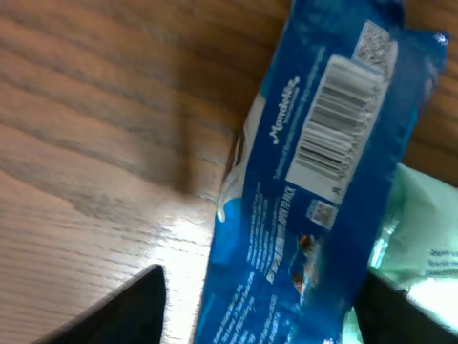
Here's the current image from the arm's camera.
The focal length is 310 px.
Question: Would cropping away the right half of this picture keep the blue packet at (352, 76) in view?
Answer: No

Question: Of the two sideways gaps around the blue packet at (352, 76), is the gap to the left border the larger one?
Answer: Yes

